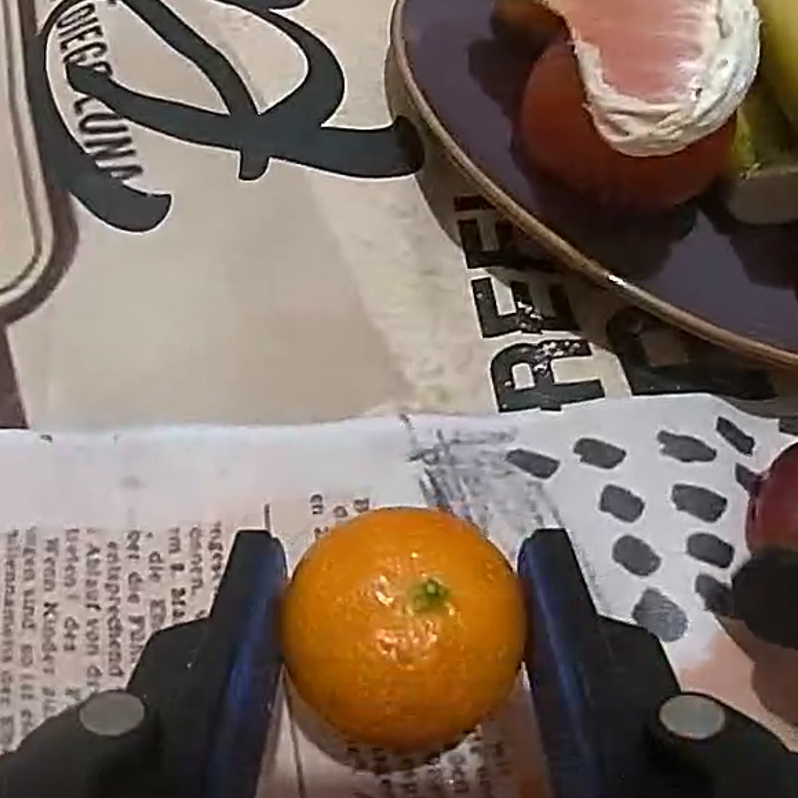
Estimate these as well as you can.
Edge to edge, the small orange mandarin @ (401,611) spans 32 millimeters.
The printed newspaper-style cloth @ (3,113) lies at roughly 206 millimeters from the camera.
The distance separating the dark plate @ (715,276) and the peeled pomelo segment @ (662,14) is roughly 72 millimeters.
